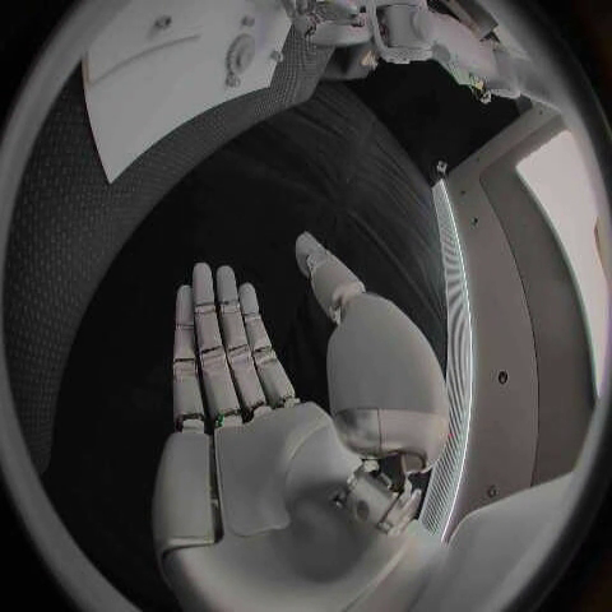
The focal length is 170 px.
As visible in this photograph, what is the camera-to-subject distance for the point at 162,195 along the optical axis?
0.216 metres

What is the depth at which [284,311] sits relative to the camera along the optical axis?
0.606 meters

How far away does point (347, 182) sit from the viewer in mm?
1010

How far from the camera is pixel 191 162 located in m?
0.241

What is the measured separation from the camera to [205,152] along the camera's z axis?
261mm
